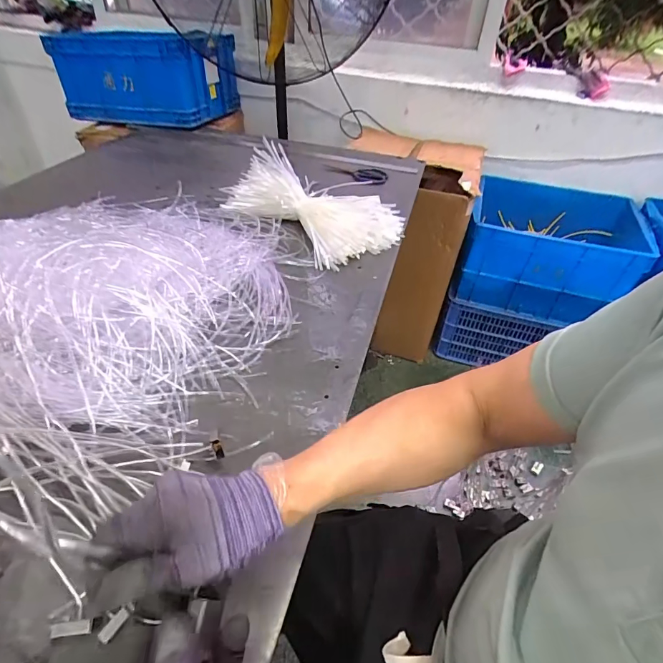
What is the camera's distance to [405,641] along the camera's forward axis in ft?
1.324

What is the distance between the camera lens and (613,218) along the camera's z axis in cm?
147.6

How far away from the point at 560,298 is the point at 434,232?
491 millimetres

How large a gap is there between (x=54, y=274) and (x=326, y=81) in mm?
1084

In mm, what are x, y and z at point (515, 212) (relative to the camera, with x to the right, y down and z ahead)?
(693, -448, 1546)

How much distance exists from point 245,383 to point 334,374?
0.449ft

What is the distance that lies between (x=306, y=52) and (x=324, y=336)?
1.154m

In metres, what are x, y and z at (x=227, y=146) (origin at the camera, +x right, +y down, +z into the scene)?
(-0.340, -0.604, 1.341)

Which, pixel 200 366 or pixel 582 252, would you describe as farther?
pixel 582 252

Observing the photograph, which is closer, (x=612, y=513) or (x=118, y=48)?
(x=612, y=513)

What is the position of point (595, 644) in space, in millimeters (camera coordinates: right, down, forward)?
(127, 151, 198)

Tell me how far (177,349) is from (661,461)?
0.545 m

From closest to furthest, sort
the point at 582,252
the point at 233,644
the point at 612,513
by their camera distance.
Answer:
the point at 612,513 → the point at 233,644 → the point at 582,252

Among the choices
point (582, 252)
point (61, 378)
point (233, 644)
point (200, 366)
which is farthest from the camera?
point (582, 252)

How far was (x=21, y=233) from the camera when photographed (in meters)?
0.698

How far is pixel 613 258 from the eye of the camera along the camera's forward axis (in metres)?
1.272

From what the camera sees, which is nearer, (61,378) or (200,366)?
(61,378)

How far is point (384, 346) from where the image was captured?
1.637 m

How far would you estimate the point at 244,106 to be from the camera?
66.41 inches

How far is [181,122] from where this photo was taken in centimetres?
141.8

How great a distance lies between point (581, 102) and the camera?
133.6 cm

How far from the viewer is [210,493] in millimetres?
272

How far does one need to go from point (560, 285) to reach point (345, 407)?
108.2 centimetres
